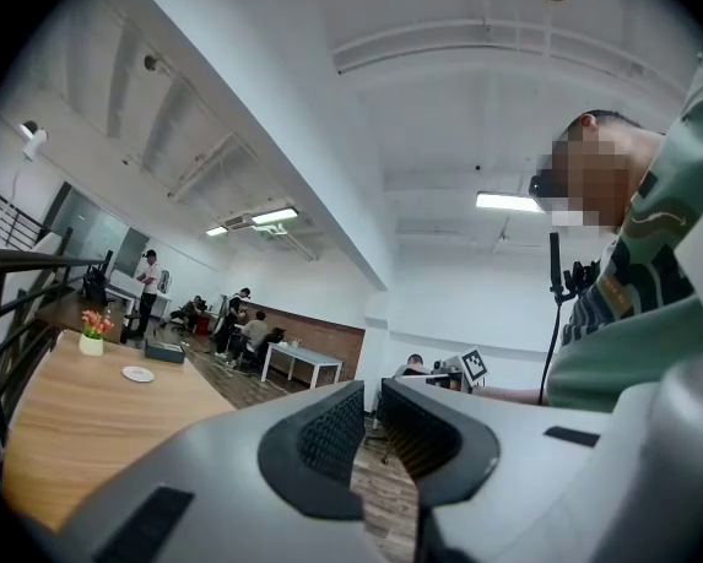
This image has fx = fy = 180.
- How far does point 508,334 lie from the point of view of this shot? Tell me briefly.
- Estimated at 2.24 meters.
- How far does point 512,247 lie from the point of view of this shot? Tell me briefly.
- Estimated at 2.42 meters.
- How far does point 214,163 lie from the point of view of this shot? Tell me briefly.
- Estimated at 2.74 meters.
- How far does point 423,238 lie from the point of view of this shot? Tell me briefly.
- Estimated at 3.08 meters.
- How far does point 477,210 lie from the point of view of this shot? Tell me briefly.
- Estimated at 2.26 meters.
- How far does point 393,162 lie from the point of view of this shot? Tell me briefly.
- Estimated at 2.21 meters.
